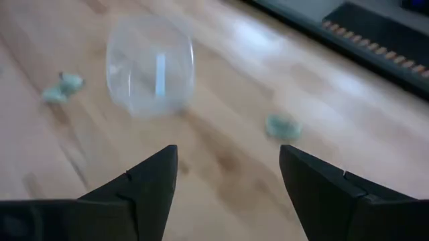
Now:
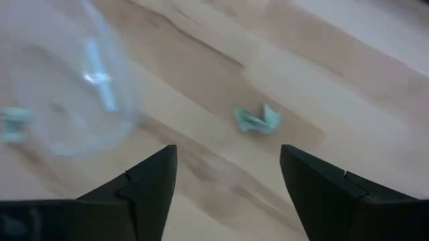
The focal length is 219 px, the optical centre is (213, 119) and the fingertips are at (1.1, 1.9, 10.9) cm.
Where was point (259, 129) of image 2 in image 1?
[284, 135]
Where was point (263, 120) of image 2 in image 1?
[287, 129]
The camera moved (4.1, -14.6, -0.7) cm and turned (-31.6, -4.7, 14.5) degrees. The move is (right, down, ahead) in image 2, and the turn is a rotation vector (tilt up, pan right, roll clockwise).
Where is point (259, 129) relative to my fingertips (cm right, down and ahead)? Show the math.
Match in image 1: (284, 135)
Lens distortion: small
Corrected for the turn = (284, 135) rotated by (31.6, 4.7, -14.5) degrees = (302, -21)
Parallax in y = -21 - 129 = -150 px
Pixels from centre = -21 - 119 = -140 px
Depth = (focal length · move down - pixels from centre · move ahead) / parallax = (219 · (-14.6) - (-140) · (-0.7)) / (-150) = (-3197.4 - 98) / (-150) = -3295.4 / (-150) = 22.0 cm
Right of the camera = (x - centre x) · depth / focal length = (259 - 213) · 22.0 / 219 = 4.6 cm
Down from the camera = (y - centre y) · depth / focal length = (129 - 119) · 22.0 / 219 = 1.0 cm
Offset = (right, down, depth) - fingertips = (4.6, 1.0, 22.0) - (1.1, 1.9, 10.9) = (3.5, -0.9, 11.1) cm
Is that point where the fingertips would close? no
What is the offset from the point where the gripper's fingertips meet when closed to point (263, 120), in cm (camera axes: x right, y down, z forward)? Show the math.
Match in image 1: (287, 129)
Lens distortion: small
Corrected for the turn = (287, 129) rotated by (31.6, 4.7, -14.5) degrees = (305, -31)
Parallax in y = -31 - 120 = -151 px
Pixels from centre = -31 - 119 = -150 px
Depth = (focal length · move down - pixels from centre · move ahead) / parallax = (219 · (-14.6) - (-150) · (-0.7)) / (-151) = (-3197.4 - 105) / (-151) = -3302.4 / (-151) = 21.9 cm
Right of the camera = (x - centre x) · depth / focal length = (263 - 213) · 21.9 / 219 = 5.0 cm
Down from the camera = (y - centre y) · depth / focal length = (120 - 119) · 21.9 / 219 = 0.1 cm
Offset = (right, down, depth) - fingertips = (5.0, 0.1, 21.9) - (1.1, 1.9, 10.9) = (3.9, -1.8, 11.0) cm
Is that point where the fingertips would close? no
